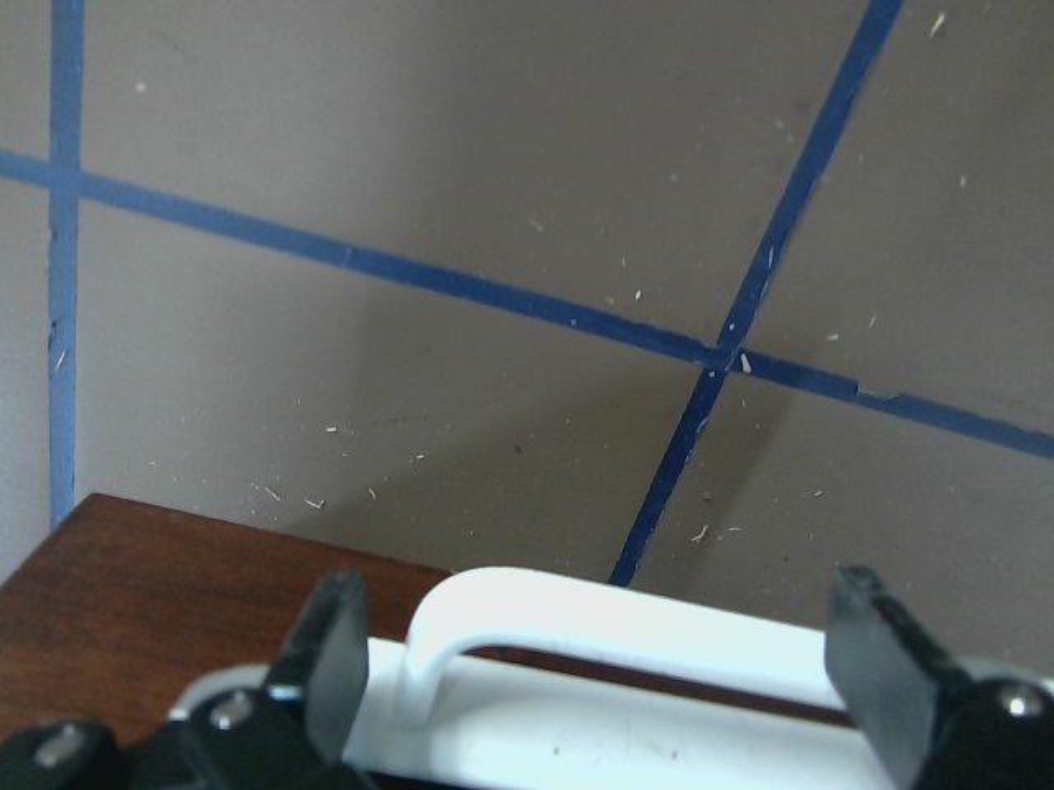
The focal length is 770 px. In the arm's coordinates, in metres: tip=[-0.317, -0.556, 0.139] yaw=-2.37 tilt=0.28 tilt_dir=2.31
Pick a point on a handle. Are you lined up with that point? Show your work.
Handle: at (517, 608)
Going straight down, the gripper lands at: (595, 579)
Offset right in the image ≈ -0.015 m
Offset up in the image ≈ 0.002 m
Image right, in the arm's axes = (cos(yaw), sin(yaw)) = (cos(-2.37), sin(-2.37)) = (-0.717, -0.697)
Image up, in the arm's axes = (-sin(yaw), cos(yaw)) = (0.697, -0.717)
Move = offset right × image right + offset up × image up = -0.015 × (-0.717, -0.697) + 0.002 × (0.697, -0.717) = (0.012, 0.009) m
Target = tip + move = (-0.317, -0.556) + (0.012, 0.009) = (-0.305, -0.547) m
Distance to move = √(0.012² + 0.009²) = 0.015 m
Lined up (within 0.02 m)? 0.015 < 0.02, so yes
